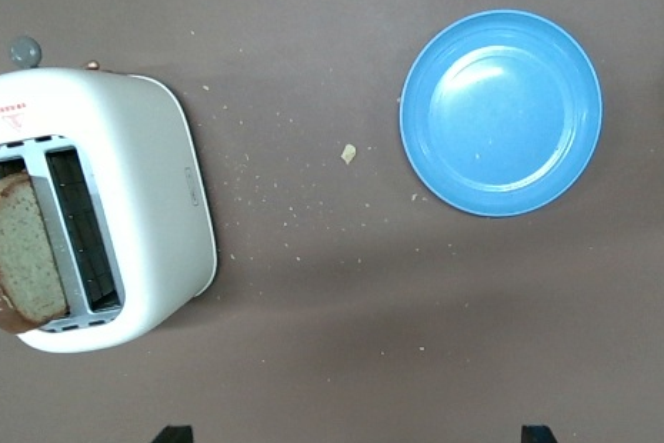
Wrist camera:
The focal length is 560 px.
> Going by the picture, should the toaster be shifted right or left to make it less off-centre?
right
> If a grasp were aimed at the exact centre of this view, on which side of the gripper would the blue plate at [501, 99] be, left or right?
right
